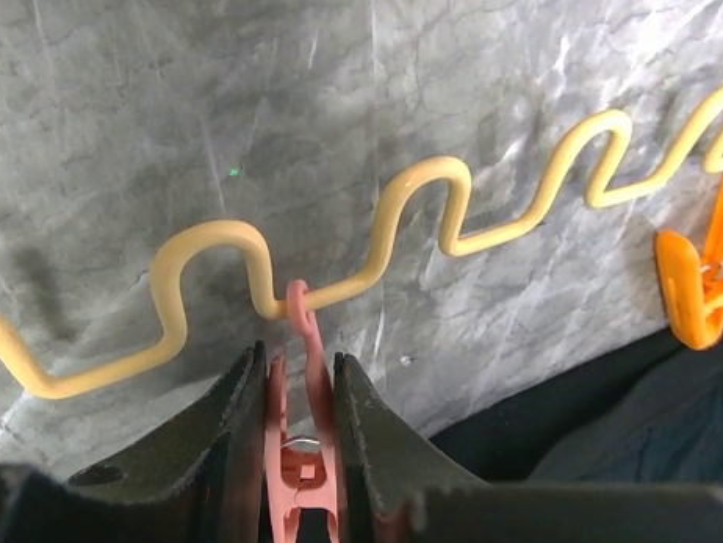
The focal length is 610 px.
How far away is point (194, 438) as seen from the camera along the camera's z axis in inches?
3.45

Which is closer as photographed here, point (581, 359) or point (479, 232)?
point (479, 232)

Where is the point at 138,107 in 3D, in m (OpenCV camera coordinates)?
(-0.041, -0.030, 0.112)

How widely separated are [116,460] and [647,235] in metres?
0.182

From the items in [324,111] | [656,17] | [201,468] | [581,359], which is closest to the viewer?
[201,468]

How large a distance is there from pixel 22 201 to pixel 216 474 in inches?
2.69

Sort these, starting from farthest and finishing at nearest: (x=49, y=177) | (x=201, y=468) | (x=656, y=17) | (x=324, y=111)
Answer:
(x=656, y=17)
(x=324, y=111)
(x=49, y=177)
(x=201, y=468)

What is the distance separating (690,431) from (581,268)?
14.5 cm

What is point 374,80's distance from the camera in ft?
0.435

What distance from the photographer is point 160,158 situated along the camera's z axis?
0.390 ft

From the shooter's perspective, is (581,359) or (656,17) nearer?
(656,17)

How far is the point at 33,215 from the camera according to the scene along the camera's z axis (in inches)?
4.42

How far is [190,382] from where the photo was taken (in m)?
0.148

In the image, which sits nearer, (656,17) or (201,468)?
(201,468)

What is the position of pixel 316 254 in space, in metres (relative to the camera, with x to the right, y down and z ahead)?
(-0.011, -0.004, 0.147)

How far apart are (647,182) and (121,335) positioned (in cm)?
15.5

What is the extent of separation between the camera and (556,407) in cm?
22.5

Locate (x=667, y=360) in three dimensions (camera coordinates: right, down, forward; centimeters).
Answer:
(12.0, 3.5, 24.5)

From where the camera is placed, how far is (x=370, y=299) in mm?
163

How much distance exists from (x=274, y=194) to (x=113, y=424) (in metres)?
0.068

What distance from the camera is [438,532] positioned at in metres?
0.032

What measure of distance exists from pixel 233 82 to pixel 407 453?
0.077 m

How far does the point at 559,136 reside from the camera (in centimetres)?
16.6
